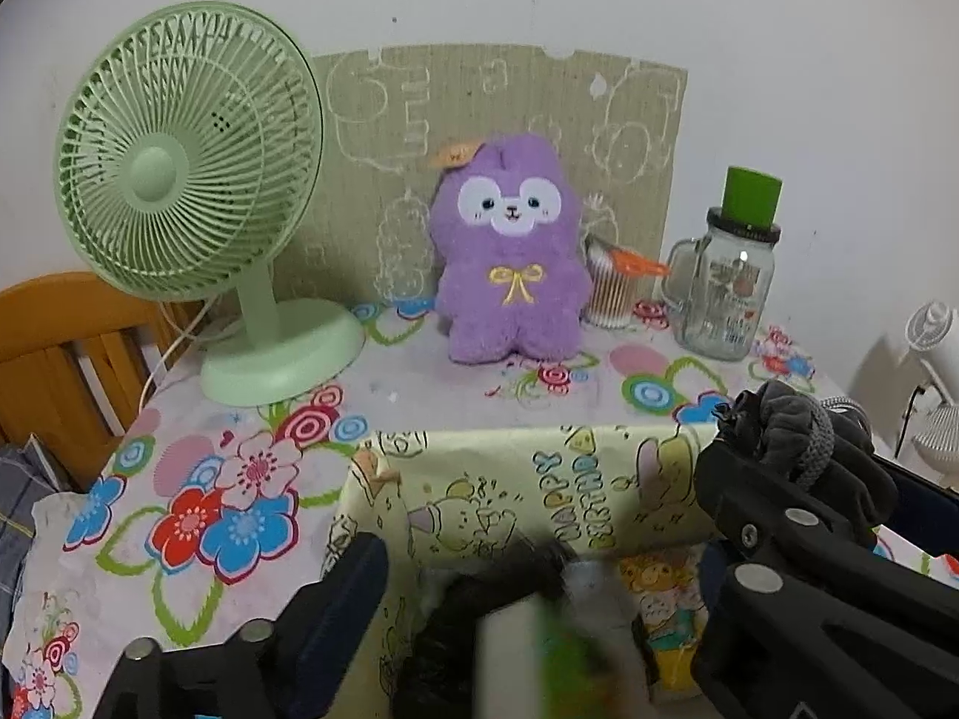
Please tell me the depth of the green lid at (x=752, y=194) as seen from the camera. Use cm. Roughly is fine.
The camera is 33 cm from the green lid at (x=752, y=194).
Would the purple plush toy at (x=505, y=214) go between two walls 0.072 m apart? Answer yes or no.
No.
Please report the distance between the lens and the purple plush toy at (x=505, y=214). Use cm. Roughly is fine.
It's 36 cm away.
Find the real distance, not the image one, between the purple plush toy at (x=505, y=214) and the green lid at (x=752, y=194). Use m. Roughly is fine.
Roughly 0.22 m.
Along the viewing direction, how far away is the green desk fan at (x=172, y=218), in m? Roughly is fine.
Its depth is about 0.19 m.
